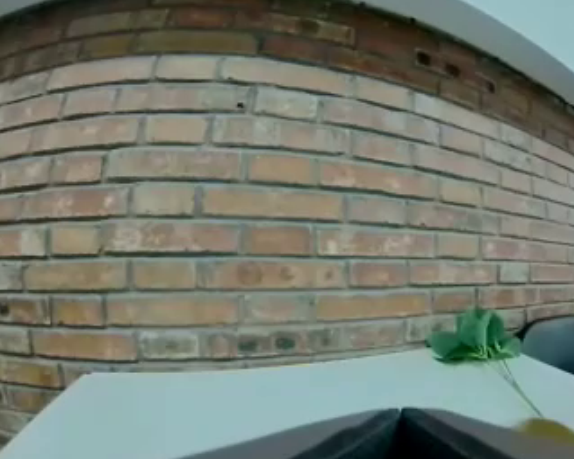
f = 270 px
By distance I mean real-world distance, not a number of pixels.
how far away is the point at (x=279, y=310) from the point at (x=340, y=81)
About 16.4 inches.
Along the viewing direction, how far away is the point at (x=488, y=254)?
About 18.6 inches.
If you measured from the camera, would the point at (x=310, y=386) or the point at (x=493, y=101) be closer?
The point at (x=310, y=386).
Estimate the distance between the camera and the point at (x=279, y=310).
About 17.8 inches.
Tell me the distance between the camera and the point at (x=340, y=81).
About 19.0 inches.
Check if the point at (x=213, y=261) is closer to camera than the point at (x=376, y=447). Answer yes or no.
No.
